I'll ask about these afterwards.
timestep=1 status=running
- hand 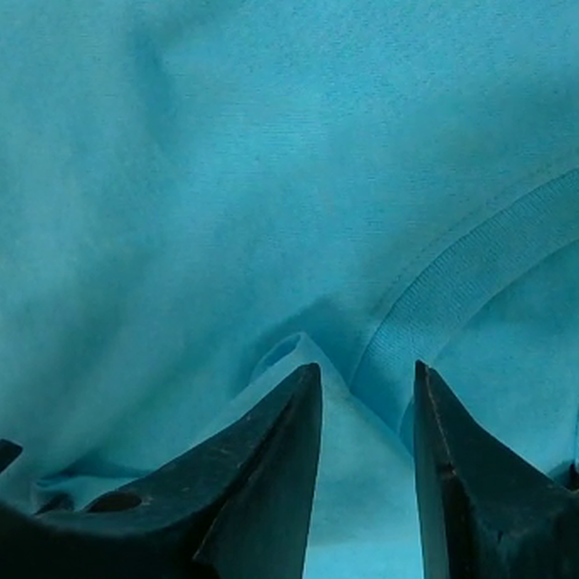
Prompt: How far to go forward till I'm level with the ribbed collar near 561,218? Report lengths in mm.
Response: 27 millimeters

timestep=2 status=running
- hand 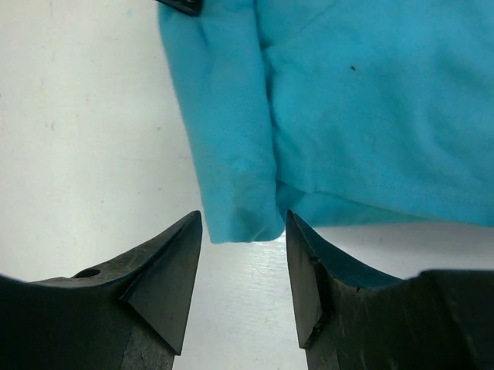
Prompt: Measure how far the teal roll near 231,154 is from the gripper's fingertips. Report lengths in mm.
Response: 48 millimeters

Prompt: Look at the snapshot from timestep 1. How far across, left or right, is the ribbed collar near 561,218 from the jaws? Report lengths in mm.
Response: right by 43 millimeters

